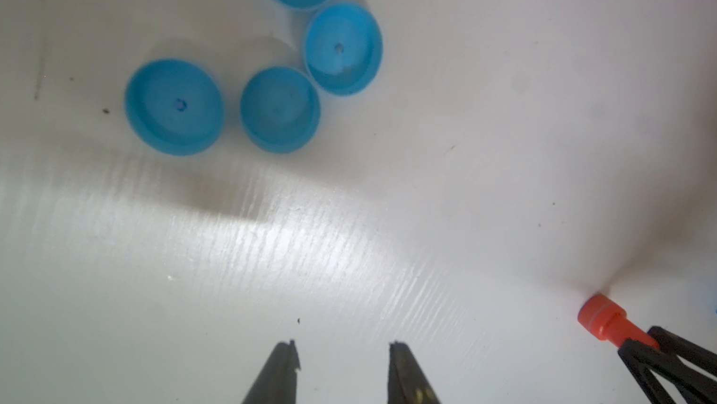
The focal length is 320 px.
the red cap near column 604, row 318 side relative to gripper (left/right): right
fingertips to the red cap near column 604, row 318 along approach axis: 4 inches
